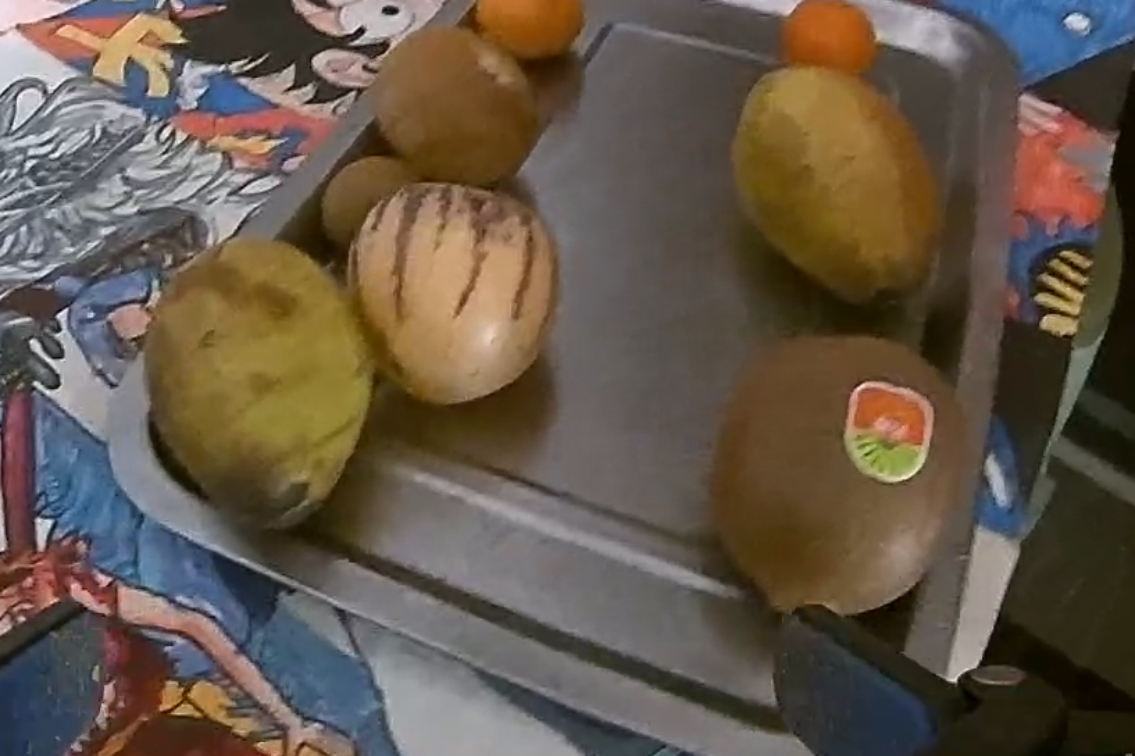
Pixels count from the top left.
> open gripper how much for the striped tan fruit located at [453, 268]? Report lengths in cm. Leave out the unit.
4.8
> Tell me the width of the big yellow-green oval fruit located at [260, 363] in the real world. Report lengths in cm. Leave out the unit.
5.5
> Tell me how wide the brown round fruit located at [453, 99] is. Report lengths in cm. Leave out the unit.
5.2
> depth of the brown round fruit located at [453, 99]
Report lengths in cm. Leave out the unit.
28.8
